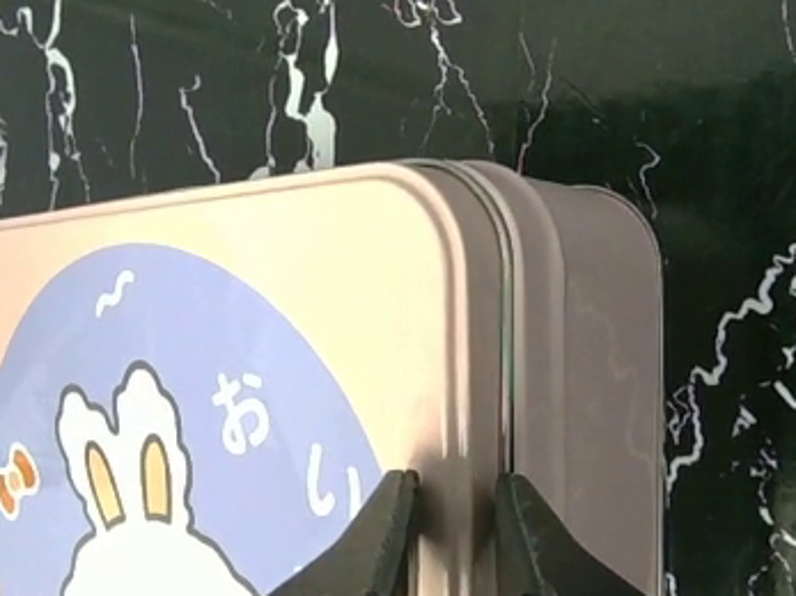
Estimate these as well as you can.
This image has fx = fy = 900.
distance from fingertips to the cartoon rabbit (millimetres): 91
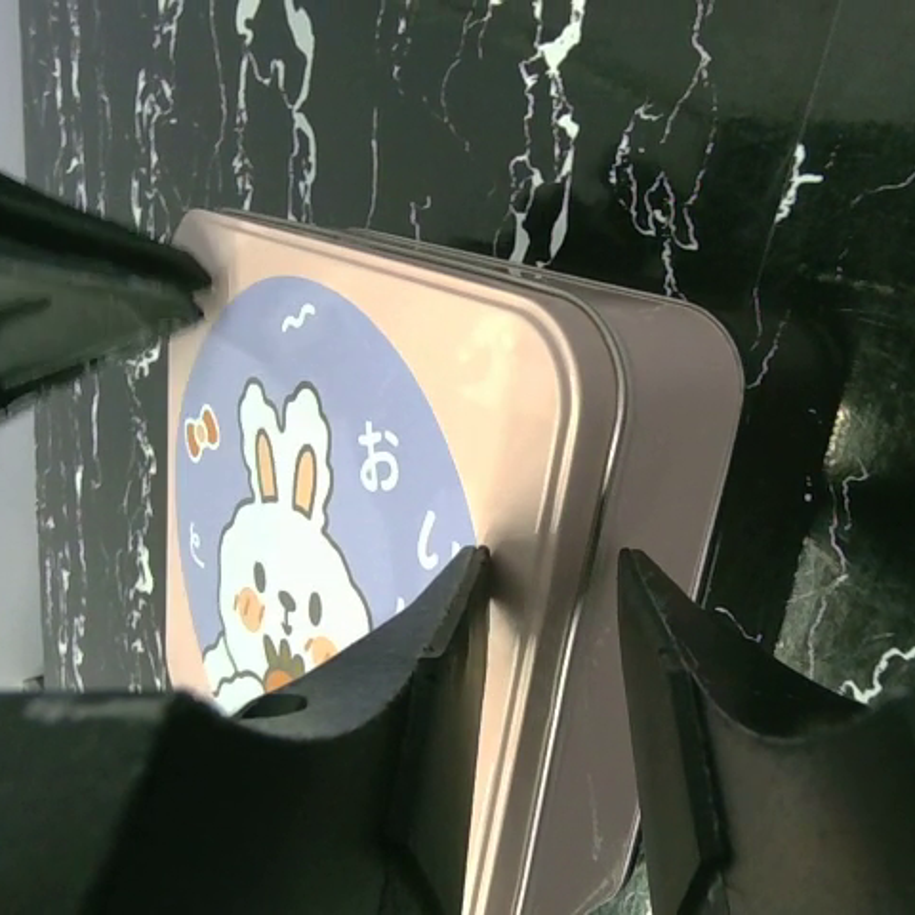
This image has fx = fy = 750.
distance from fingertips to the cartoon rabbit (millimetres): 95
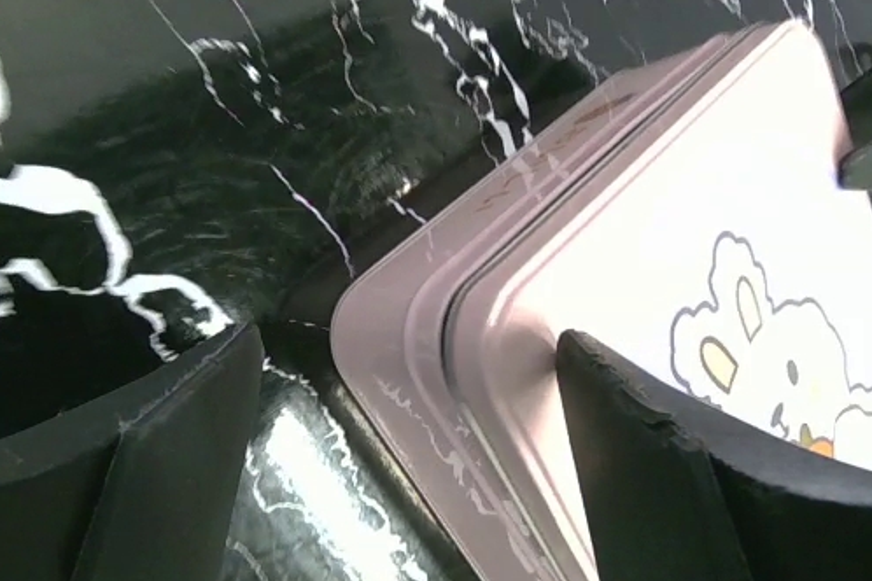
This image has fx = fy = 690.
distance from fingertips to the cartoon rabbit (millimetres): 121
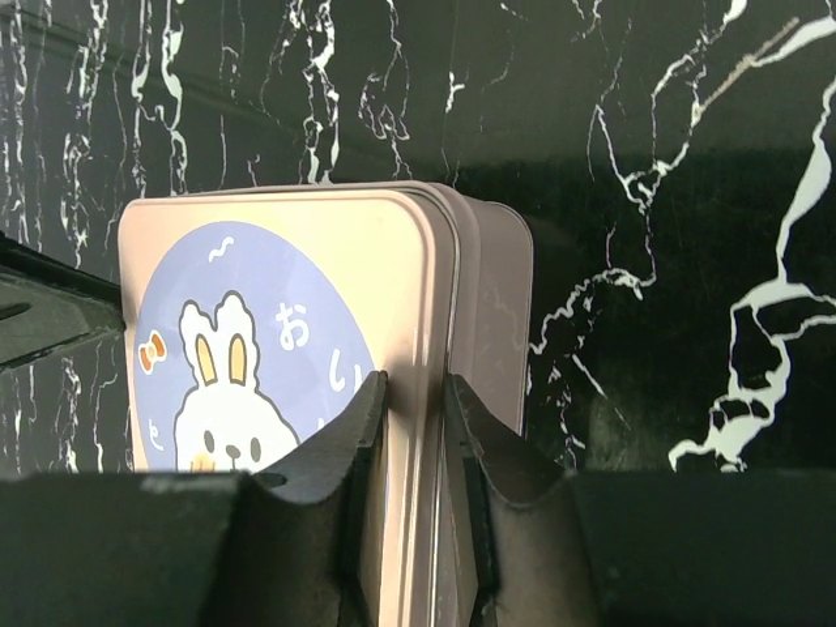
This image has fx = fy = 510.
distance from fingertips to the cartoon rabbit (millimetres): 97
